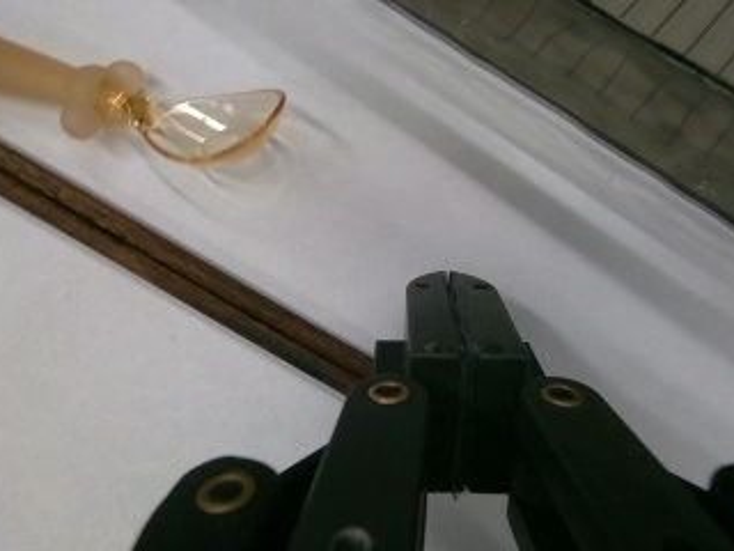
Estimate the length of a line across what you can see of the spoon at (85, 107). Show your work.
True size: about 1.9 cm
Opposite edges: (79, 136), (95, 64)
Size in pixels = sqrt((95 - 79)^2 + (136 - 64)^2) = 74 px
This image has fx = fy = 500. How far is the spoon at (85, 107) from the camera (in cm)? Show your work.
Distance from the camera = focal length * true size / size in pixels = 500 * 1.9 / 74 = 12.8 cm
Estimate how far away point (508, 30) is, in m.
0.121
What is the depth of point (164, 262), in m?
0.120
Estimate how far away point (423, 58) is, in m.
0.140
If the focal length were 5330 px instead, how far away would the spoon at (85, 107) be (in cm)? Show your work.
Distance from the camera = focal length * true size / size in pixels = 5330 * 1.9 / 74 = 136.9 cm
